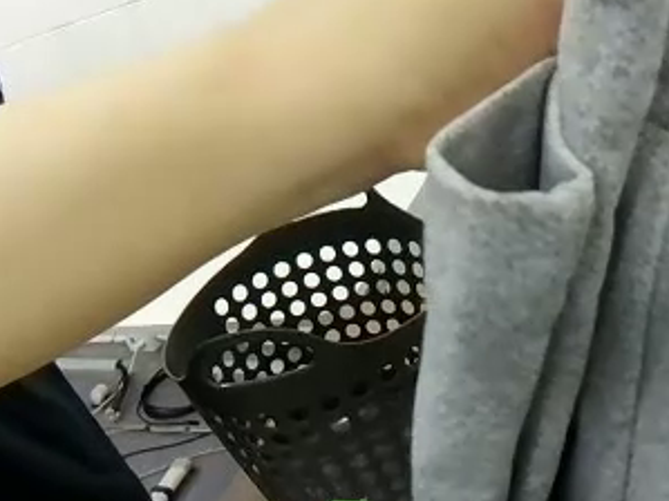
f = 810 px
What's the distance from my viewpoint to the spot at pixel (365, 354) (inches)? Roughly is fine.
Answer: From where the picture was taken, the spot at pixel (365, 354) is about 21 inches away.
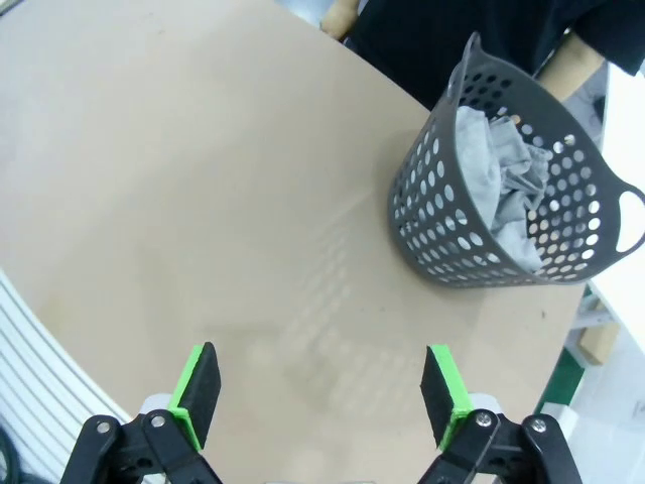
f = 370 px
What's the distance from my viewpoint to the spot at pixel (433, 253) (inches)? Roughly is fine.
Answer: From where the picture was taken, the spot at pixel (433, 253) is about 15 inches away.
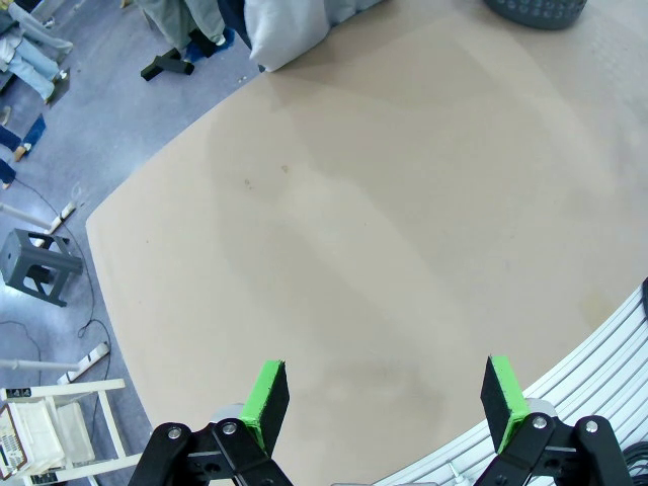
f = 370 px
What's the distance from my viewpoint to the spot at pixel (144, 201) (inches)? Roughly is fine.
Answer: From where the picture was taken, the spot at pixel (144, 201) is about 22 inches away.
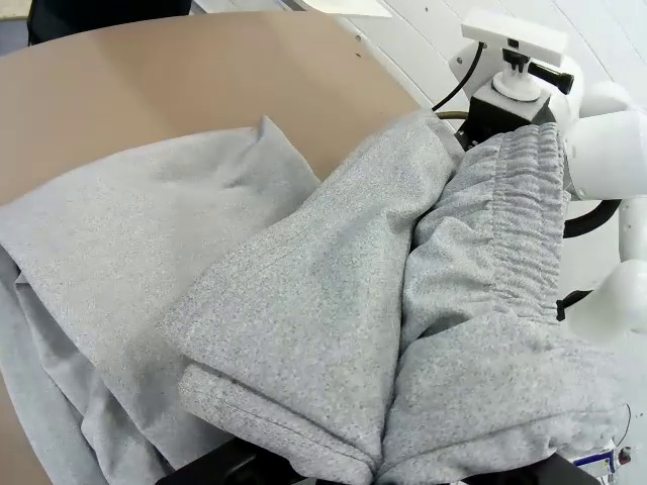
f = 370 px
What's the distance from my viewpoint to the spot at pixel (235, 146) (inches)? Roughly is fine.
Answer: From where the picture was taken, the spot at pixel (235, 146) is about 13 inches away.
